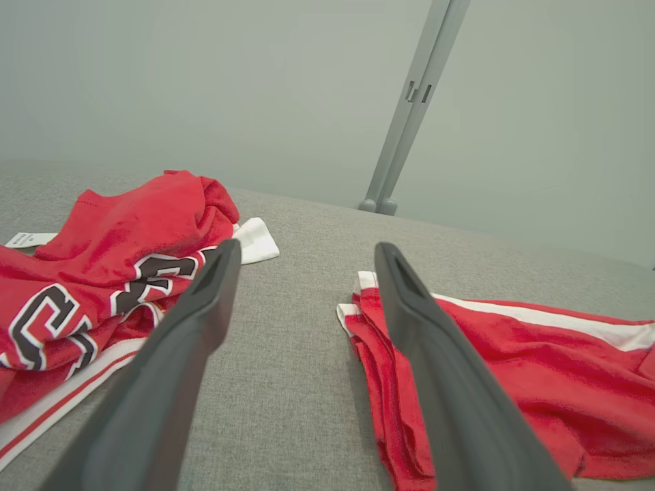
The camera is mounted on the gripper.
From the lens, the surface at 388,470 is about 18.4 centimeters away.
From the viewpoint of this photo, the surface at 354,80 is 60.8 centimeters away.
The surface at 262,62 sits 56.7 centimeters from the camera.
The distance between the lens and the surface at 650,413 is 22.1 centimeters.
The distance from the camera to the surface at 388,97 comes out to 63.4 centimeters.
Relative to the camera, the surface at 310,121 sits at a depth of 64.0 centimeters.
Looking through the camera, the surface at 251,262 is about 28.3 centimeters away.
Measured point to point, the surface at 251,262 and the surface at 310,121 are 44.0 centimeters apart.
